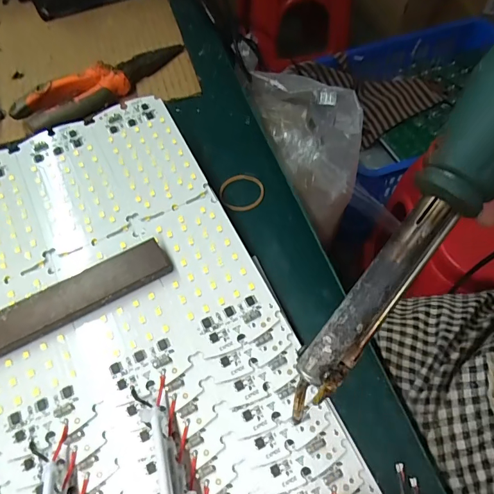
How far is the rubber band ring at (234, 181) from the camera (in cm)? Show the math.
Edge pixels: (218, 193), (264, 193)
Physical span parallel to the image plane ~ 3.3 cm
Span in pixels = 264 - 218 = 46 px
Focal length ~ 410 px
Depth = focal length * physical span / span in pixels = 410 * 3.3 / 46 = 29.4 cm
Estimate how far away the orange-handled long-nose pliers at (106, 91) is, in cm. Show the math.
Edge pixels: (9, 116), (184, 49)
Physical span parallel to the image plane ~ 15.5 cm
Span in pixels = sqrt((184 - 9)**2 + (116 - 49)**2) = 187 px
Depth = focal length * physical span / span in pixels = 410 * 15.5 / 187 = 34.0 cm
